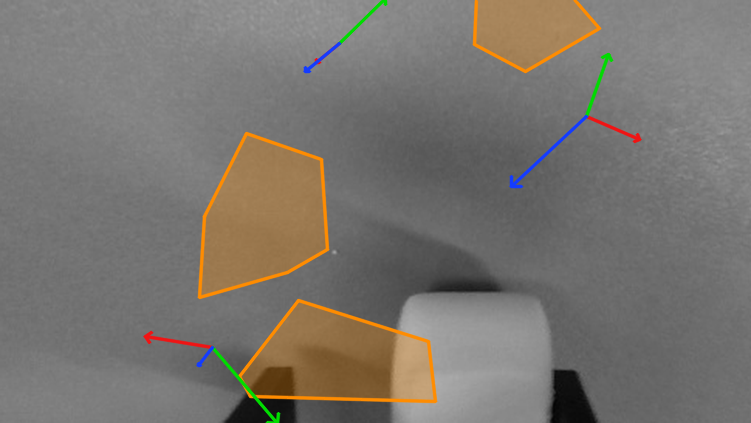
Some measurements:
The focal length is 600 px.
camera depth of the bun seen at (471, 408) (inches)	5
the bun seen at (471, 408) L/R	right
